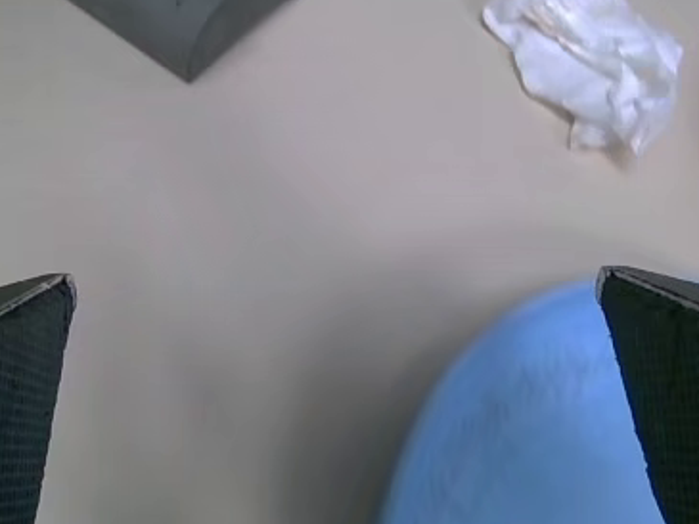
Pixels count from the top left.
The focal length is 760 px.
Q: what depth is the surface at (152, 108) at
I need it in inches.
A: 8.6
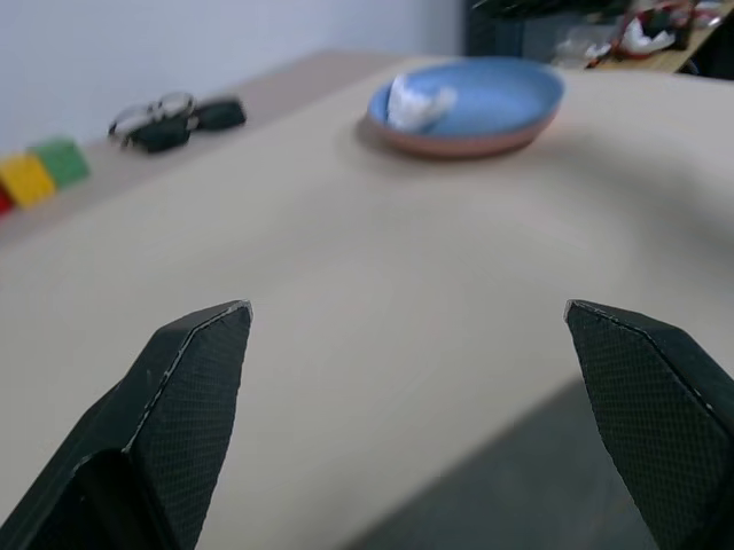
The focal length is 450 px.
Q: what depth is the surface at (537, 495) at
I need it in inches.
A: 7.3
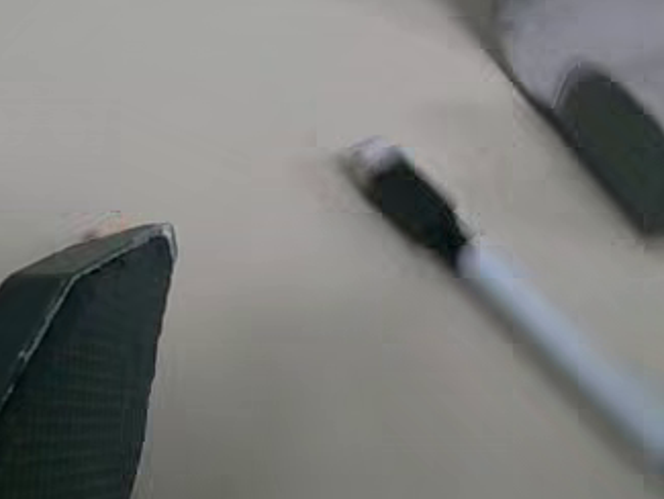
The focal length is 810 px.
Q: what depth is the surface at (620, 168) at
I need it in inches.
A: 9.1
